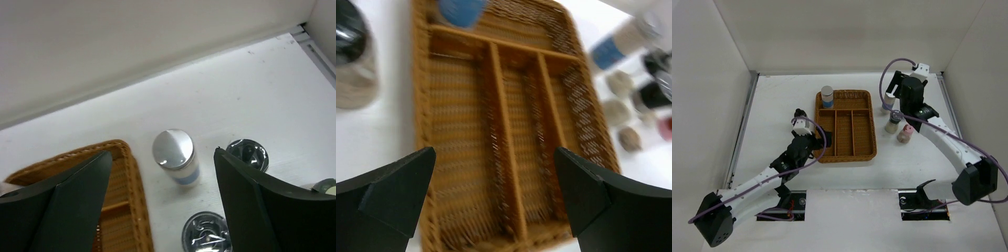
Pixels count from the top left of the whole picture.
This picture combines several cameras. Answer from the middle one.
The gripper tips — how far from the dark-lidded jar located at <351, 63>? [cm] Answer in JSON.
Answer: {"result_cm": 14.0}
